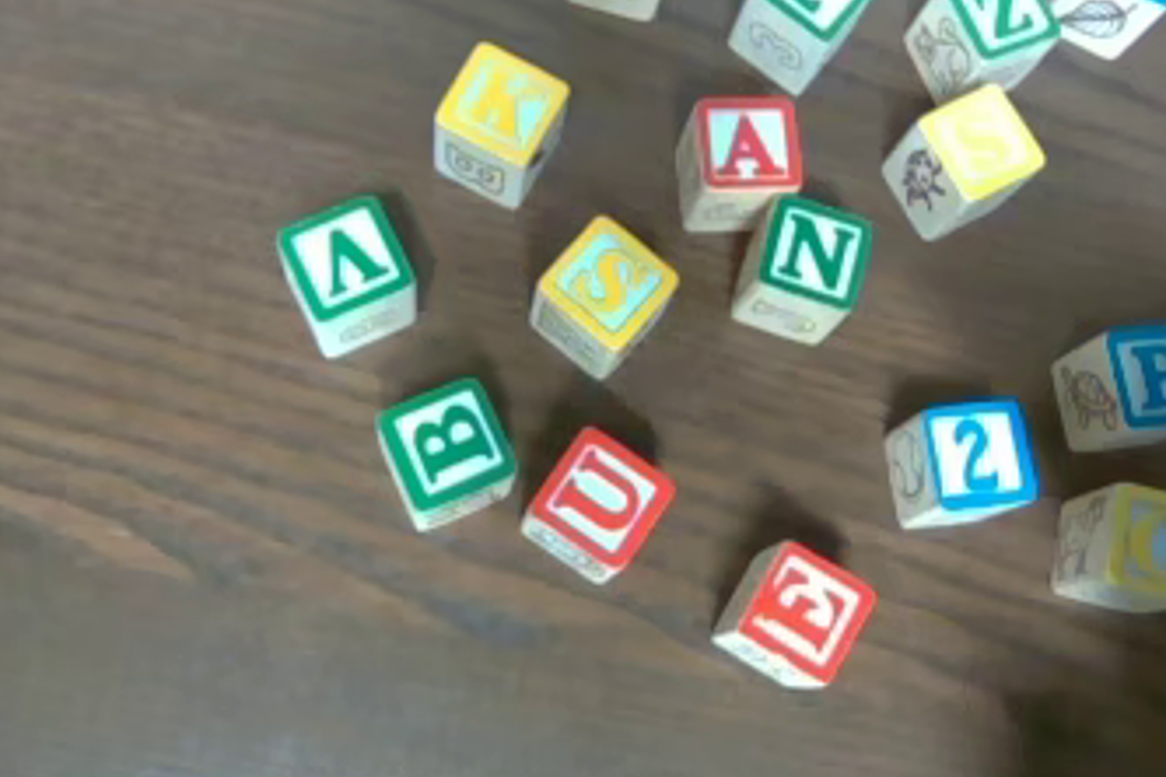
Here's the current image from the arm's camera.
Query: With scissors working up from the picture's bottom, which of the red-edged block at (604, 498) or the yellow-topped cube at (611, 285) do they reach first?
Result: the red-edged block
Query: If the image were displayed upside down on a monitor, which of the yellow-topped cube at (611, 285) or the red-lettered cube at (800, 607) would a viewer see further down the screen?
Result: the yellow-topped cube
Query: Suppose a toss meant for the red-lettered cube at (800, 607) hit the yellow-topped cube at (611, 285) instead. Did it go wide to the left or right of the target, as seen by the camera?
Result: left
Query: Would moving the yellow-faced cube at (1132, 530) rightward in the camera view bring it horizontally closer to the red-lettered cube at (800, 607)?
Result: no
